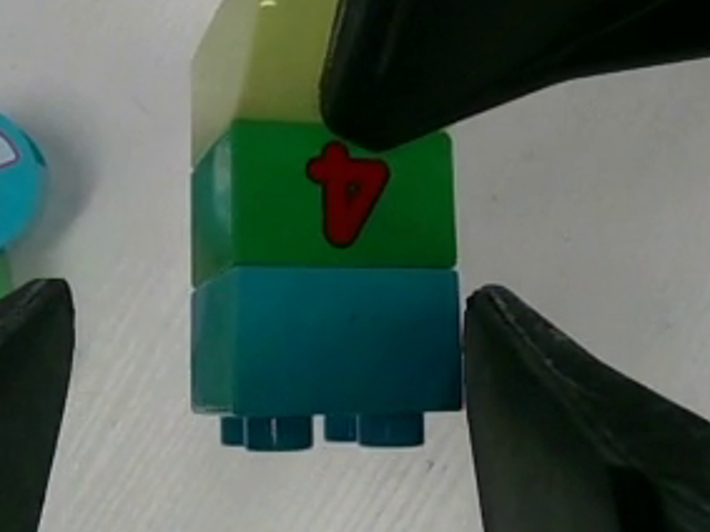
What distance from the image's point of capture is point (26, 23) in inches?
10.35

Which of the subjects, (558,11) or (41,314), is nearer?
(558,11)

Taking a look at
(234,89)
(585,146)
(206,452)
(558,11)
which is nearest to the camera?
(558,11)

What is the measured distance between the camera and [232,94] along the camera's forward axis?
0.412 ft

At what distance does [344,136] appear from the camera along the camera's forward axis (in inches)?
4.87

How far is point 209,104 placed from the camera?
0.136m

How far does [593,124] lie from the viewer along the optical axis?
0.985ft

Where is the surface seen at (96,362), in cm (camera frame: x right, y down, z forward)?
(-7.2, 2.7, 27.1)

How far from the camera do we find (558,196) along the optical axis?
0.979 feet

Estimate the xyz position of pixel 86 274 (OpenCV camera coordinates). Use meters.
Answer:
(-0.074, 0.002, 0.269)

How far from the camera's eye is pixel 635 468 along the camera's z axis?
8.3 centimetres

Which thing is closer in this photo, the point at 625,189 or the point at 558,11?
the point at 558,11

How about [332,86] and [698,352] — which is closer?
[332,86]

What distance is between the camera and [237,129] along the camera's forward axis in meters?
0.125

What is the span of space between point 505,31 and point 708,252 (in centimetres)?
22.7

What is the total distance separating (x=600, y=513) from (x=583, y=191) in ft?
0.739

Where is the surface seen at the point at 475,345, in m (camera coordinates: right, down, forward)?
(0.017, 0.011, 0.139)

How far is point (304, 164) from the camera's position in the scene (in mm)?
126

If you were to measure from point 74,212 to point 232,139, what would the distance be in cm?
15.6

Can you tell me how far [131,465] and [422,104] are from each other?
18.9 cm

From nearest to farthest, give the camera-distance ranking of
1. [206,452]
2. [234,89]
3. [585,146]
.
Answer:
1. [234,89]
2. [206,452]
3. [585,146]

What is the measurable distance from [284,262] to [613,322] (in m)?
0.199

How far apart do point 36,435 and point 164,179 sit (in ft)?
0.489
